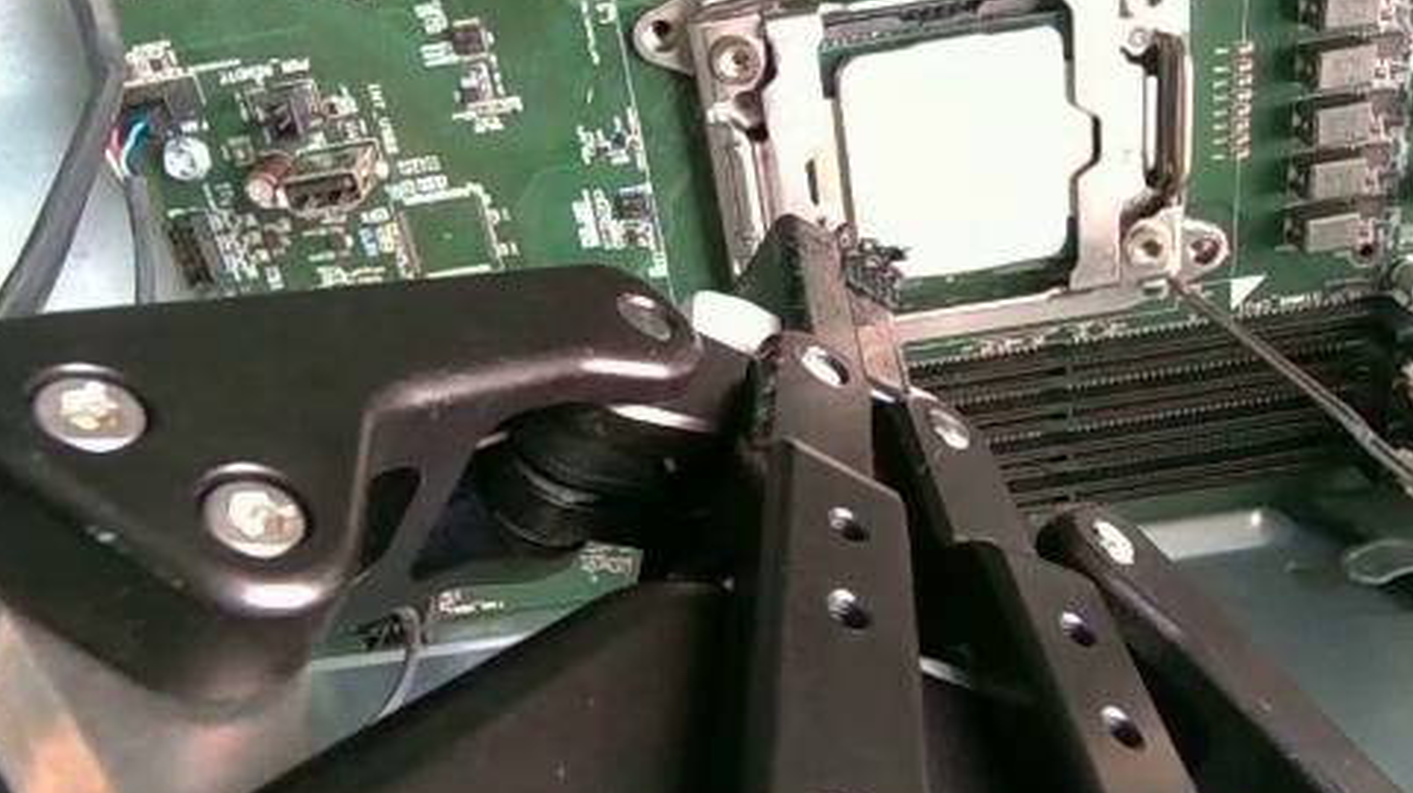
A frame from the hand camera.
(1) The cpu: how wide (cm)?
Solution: 4.3
